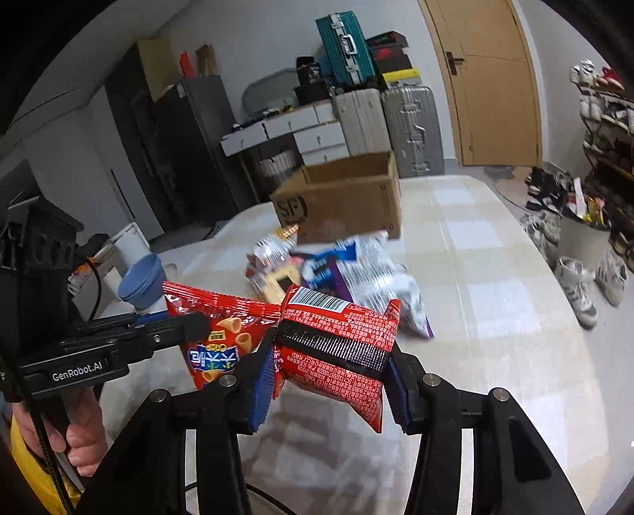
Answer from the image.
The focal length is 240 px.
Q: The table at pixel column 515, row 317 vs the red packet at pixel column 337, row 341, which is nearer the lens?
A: The red packet
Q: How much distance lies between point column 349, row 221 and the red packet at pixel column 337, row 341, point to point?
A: 30.5cm
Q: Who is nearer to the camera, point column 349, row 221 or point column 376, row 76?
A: Point column 349, row 221
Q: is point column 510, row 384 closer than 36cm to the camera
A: Yes
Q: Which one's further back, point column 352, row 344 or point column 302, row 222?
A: Point column 302, row 222
